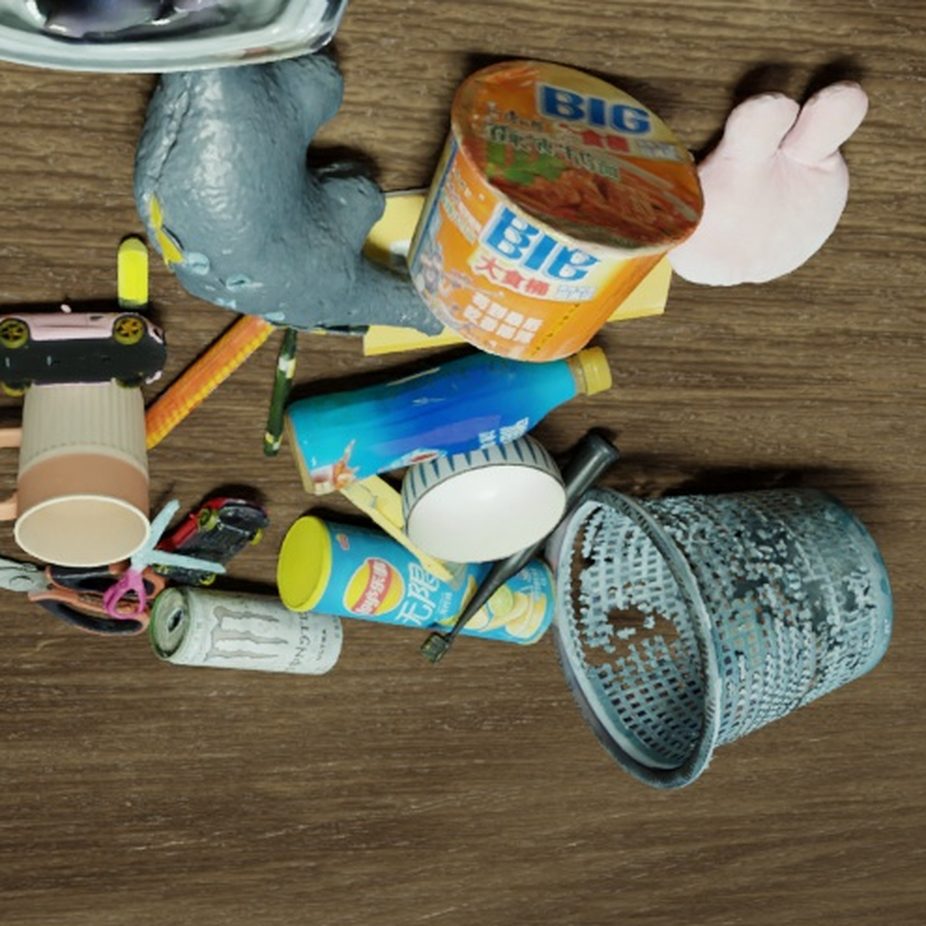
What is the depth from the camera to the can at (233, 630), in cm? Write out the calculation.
Edges: (148, 621), (342, 645)
Actual size parallel to the image plane ≈ 15.0 cm
Apparent size = sqrt((342 - 148)^2 + (645 - 621)^2) = 195 px
Focal length ≈ 1720 px
Distance from the camera = focal length * actual size / apparent size = 1720 * 15.0 / 195 = 132.3 cm
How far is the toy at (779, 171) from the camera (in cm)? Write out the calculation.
Edges: (827, 86), (761, 282)
Actual size parallel to the image plane ≈ 12.6 cm
Apparent size = sqrt((827 - 761)^2 + (282 - 86)^2) = 207 px
Distance from the camera = focal length * actual size / apparent size = 1720 * 12.6 / 207 = 104.7 cm
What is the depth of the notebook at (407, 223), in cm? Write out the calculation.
Edges: (366, 329), (668, 293)
Actual size parallel to the image plane ≈ 19.4 cm
Apparent size = sqrt((668 - 366)^2 + (329 - 293)^2) = 304 px
Distance from the camera = focal length * actual size / apparent size = 1720 * 19.4 / 304 = 109.8 cm
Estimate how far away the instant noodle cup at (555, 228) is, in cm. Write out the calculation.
Edges: (600, 78), (519, 360)
Actual size parallel to the image plane ≈ 16.6 cm
Apparent size = sqrt((600 - 519)^2 + (360 - 78)^2) = 293 px
Distance from the camera = focal length * actual size / apparent size = 1720 * 16.6 / 293 = 97.4 cm
